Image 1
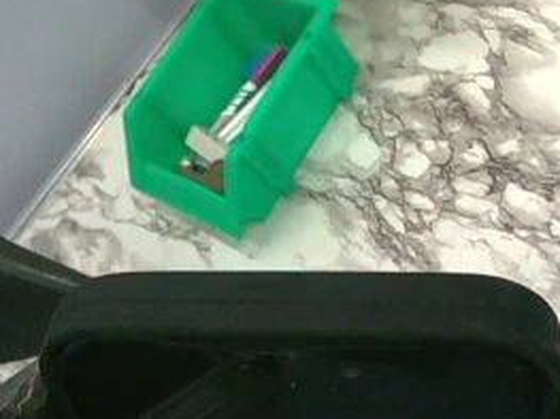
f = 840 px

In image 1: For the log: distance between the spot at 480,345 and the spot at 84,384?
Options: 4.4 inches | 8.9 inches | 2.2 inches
2.2 inches
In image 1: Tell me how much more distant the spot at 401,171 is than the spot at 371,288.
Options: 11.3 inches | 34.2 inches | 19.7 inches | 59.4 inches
19.7 inches
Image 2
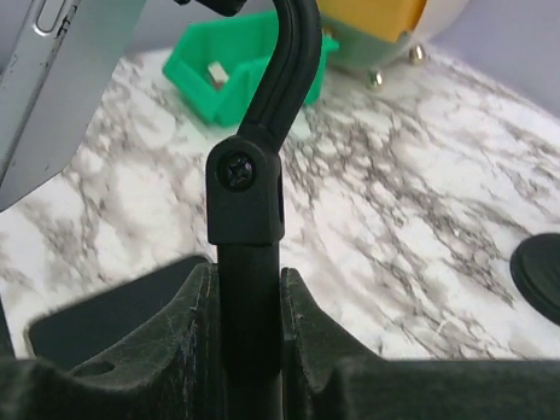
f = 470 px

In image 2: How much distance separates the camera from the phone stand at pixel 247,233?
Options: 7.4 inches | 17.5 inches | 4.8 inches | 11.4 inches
4.8 inches
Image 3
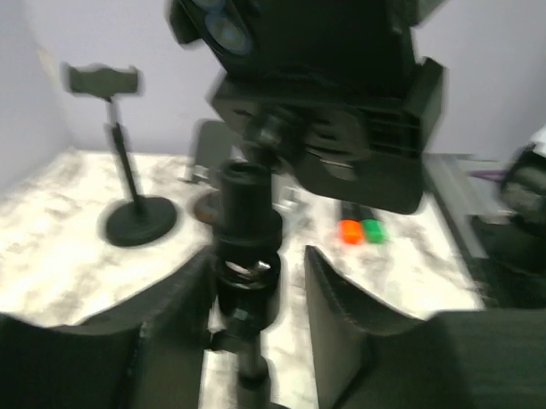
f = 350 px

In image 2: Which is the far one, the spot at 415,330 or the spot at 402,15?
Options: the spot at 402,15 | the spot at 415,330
the spot at 402,15
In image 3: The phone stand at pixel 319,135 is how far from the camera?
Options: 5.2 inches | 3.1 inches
5.2 inches
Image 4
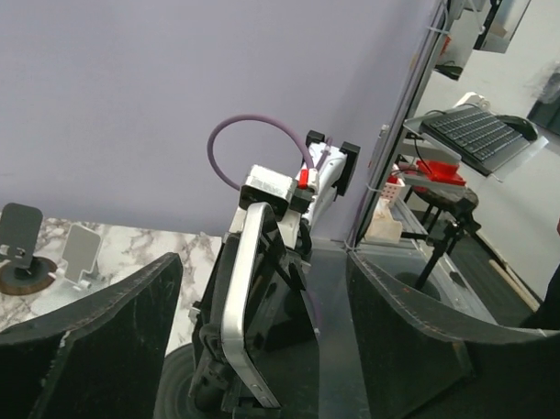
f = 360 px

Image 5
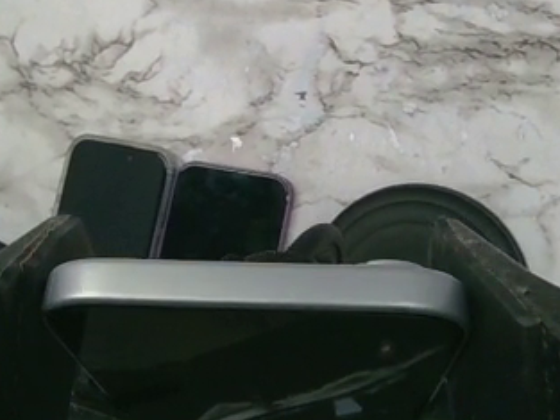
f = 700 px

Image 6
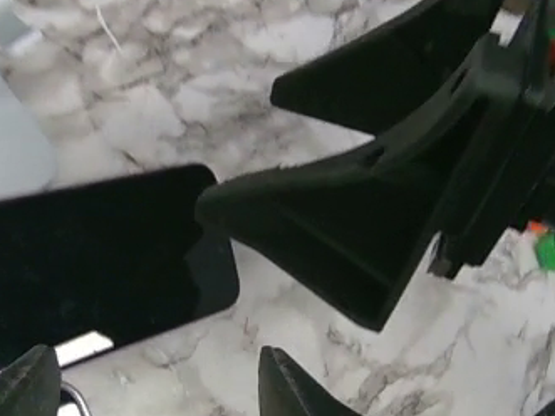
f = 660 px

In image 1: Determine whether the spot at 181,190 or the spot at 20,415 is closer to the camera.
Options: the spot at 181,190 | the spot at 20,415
the spot at 20,415
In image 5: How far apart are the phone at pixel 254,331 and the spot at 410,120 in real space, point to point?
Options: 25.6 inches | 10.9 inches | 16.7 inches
10.9 inches
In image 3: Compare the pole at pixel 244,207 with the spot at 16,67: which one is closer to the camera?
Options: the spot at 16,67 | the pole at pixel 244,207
the pole at pixel 244,207
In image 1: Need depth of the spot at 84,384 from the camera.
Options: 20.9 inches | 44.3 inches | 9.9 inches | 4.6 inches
4.6 inches
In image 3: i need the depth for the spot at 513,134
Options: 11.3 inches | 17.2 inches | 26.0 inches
26.0 inches
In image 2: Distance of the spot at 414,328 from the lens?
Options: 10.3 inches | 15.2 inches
15.2 inches
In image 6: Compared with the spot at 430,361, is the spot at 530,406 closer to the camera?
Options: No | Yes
No
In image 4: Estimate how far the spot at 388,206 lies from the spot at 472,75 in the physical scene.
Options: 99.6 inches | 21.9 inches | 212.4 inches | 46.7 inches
99.6 inches
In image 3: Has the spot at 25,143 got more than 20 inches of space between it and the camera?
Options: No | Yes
Yes
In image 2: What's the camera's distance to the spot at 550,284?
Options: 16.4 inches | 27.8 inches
16.4 inches
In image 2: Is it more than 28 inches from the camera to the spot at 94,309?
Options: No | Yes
No
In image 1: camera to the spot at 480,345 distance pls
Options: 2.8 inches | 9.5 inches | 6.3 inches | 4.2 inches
4.2 inches
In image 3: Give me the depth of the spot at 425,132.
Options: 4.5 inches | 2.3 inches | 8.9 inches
4.5 inches
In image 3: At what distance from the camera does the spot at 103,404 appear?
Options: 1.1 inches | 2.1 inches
2.1 inches
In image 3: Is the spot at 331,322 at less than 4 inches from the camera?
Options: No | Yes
Yes
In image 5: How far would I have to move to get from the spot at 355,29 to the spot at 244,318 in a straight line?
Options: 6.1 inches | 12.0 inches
12.0 inches
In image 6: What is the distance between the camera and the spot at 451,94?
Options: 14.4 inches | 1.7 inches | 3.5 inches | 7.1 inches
7.1 inches
